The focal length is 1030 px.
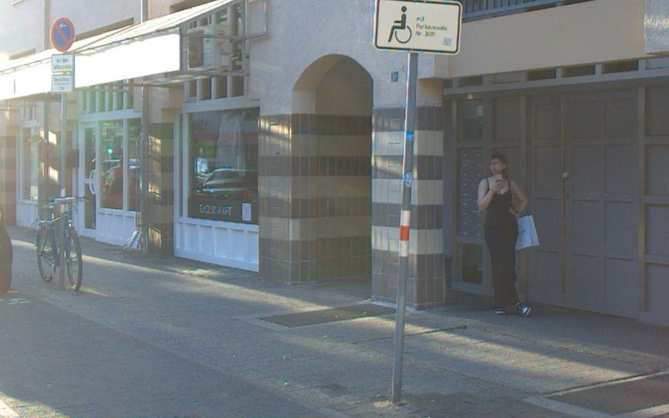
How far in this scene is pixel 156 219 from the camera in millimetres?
16328

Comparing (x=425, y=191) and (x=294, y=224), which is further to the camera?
(x=294, y=224)

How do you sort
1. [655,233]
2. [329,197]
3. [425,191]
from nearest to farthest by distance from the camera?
[655,233] → [425,191] → [329,197]

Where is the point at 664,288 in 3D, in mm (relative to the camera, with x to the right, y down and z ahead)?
(3108, 711, 9934)

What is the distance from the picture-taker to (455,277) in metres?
12.4

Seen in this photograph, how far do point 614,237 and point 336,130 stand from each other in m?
4.17

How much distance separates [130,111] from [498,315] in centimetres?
942

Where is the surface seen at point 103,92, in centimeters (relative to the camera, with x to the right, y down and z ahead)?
(-376, -181, 1656)

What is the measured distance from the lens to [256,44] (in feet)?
44.1

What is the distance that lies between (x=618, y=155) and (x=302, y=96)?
161 inches

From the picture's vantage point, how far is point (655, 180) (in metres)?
10.00

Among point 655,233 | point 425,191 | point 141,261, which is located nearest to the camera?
point 655,233

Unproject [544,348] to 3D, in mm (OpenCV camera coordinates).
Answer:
(1728, 1098, 8667)

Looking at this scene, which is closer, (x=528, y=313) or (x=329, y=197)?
(x=528, y=313)

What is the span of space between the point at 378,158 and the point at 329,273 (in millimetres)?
2535

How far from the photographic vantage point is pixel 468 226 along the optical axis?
40.3 ft

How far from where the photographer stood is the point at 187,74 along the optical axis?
13.1 m

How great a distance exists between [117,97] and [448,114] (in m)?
7.90

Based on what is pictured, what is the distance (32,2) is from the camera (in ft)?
70.8

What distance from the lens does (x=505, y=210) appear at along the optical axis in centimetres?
1043

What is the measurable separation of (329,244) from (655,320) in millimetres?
4581

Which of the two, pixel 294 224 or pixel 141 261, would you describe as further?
pixel 141 261

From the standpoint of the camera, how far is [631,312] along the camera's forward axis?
10283mm
